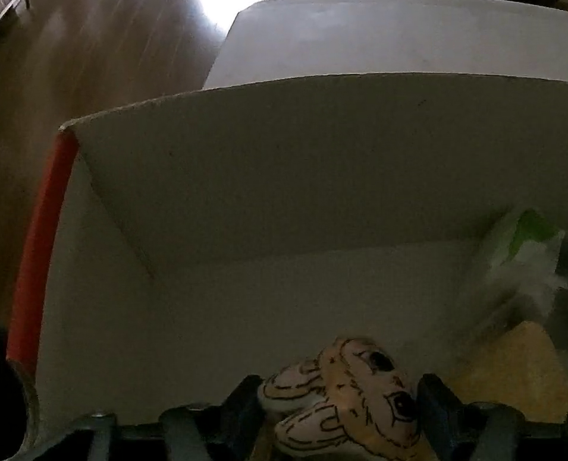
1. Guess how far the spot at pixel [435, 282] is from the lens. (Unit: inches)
8.3
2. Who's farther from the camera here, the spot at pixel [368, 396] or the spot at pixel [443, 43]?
spot at pixel [443, 43]
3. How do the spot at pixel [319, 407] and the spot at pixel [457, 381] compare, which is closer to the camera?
spot at pixel [319, 407]
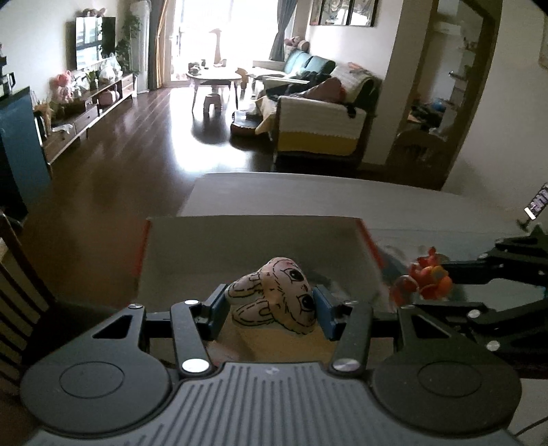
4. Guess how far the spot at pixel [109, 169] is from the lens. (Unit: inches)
72.3
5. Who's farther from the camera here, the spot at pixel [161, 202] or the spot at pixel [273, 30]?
spot at pixel [273, 30]
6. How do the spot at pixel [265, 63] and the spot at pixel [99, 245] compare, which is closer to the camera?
spot at pixel [99, 245]
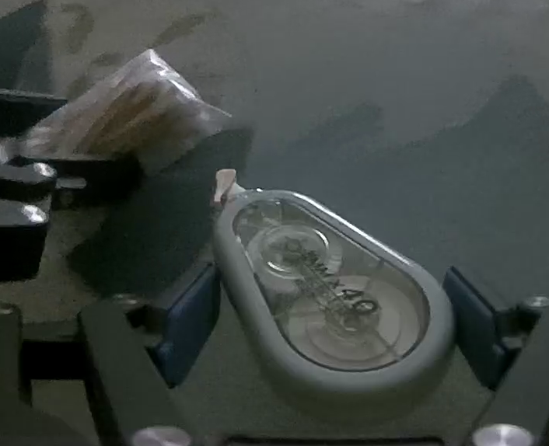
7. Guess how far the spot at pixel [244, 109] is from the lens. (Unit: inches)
9.7
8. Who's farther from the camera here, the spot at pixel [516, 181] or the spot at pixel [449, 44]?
spot at pixel [449, 44]
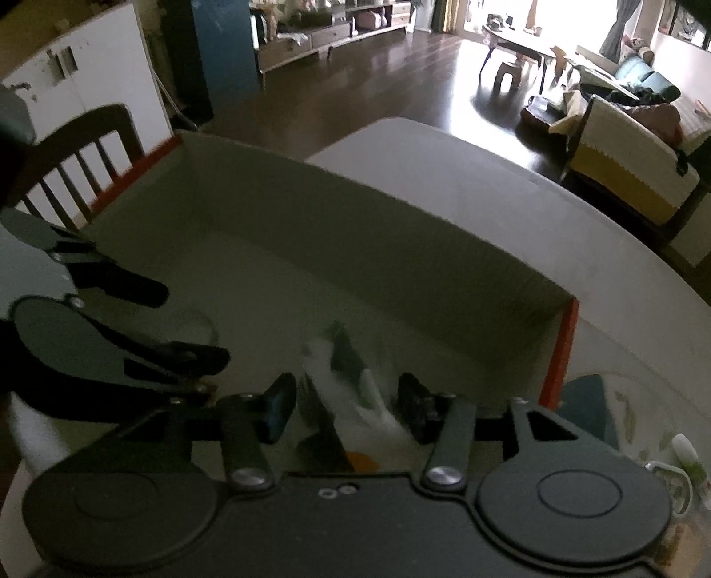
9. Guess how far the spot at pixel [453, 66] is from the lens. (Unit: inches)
94.2
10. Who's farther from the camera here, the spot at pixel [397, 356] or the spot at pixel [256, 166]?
spot at pixel [397, 356]
